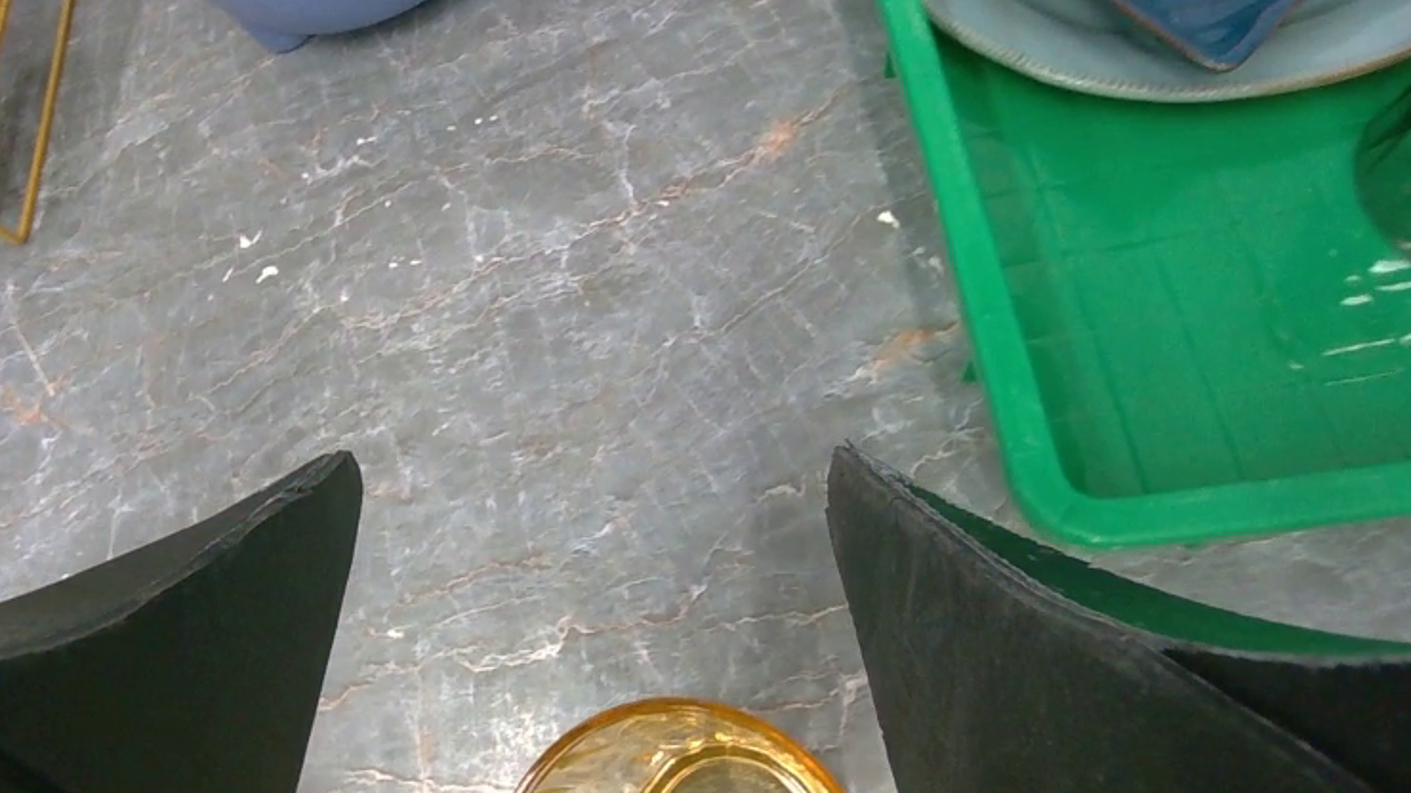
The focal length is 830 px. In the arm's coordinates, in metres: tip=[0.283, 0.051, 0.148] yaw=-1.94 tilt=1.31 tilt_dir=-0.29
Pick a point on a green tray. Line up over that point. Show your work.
Green tray: at (1188, 325)
Where the gripper would land: (715, 588)
Gap right in the image ≈ 0.155 m
Gap up in the image ≈ 0.073 m
Image right, in the arm's axes = (cos(yaw), sin(yaw)) = (cos(-1.94), sin(-1.94)) = (-0.361, -0.933)
Image up, in the arm's axes = (-sin(yaw), cos(yaw)) = (0.933, -0.361)
Move = gap right × image right + gap up × image up = 0.155 × (-0.361, -0.933) + 0.073 × (0.933, -0.361) = (0.012, -0.171) m
New position = tip + move = (0.283, 0.051) + (0.012, -0.171) = (0.295, -0.120) m
Distance to move = √(0.012² + (-0.171)²) = 0.171 m
Already lined up (within 0.02 m)? 0.171 ≥ 0.02, so no
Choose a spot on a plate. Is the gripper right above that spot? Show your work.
Plate: at (1009, 0)
Where the gripper would land: (715, 588)
Gap right in the image ≈ 0.124 m
Gap up in the image ≈ 0.198 m
Image right, in the arm's axes = (cos(yaw), sin(yaw)) = (cos(-1.94), sin(-1.94)) = (-0.361, -0.933)
Image up, in the arm's axes = (-sin(yaw), cos(yaw)) = (0.933, -0.361)
Move = gap right × image right + gap up × image up = 0.124 × (-0.361, -0.933) + 0.198 × (0.933, -0.361) = (0.140, -0.187) m
New position = tip + move = (0.283, 0.051) + (0.140, -0.187) = (0.423, -0.136) m
Distance to move = √(0.140² + (-0.187)²) = 0.234 m
Lined up (within 0.02 m)? 0.234 ≥ 0.02, so no
